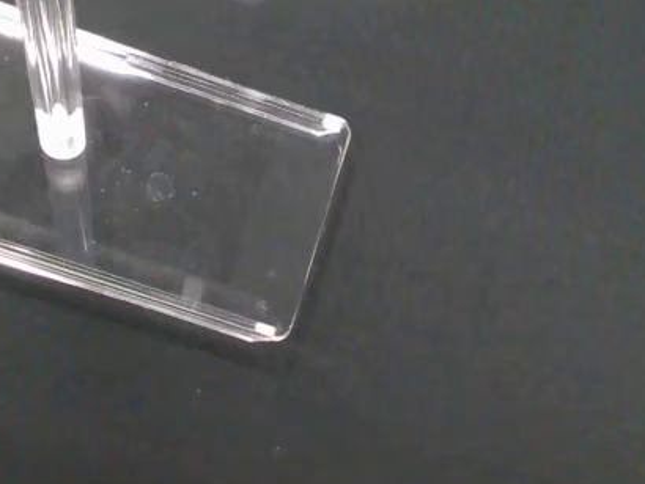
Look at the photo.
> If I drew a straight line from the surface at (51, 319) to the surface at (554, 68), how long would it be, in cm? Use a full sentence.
The 3D distance between the surface at (51, 319) and the surface at (554, 68) comes to 23.3 centimetres.
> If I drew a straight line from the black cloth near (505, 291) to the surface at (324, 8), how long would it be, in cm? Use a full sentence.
The 3D distance between the black cloth near (505, 291) and the surface at (324, 8) comes to 14.1 centimetres.
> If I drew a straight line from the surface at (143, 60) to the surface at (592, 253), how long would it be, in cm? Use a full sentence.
The 3D distance between the surface at (143, 60) and the surface at (592, 253) comes to 19.0 centimetres.
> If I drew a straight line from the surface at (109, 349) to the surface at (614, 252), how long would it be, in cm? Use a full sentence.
The 3D distance between the surface at (109, 349) and the surface at (614, 252) comes to 19.8 centimetres.
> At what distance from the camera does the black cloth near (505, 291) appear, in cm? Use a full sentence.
Measured from the camera, the black cloth near (505, 291) is 36.4 centimetres away.
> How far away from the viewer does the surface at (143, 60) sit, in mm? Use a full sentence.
The surface at (143, 60) is at a depth of 375 millimetres.
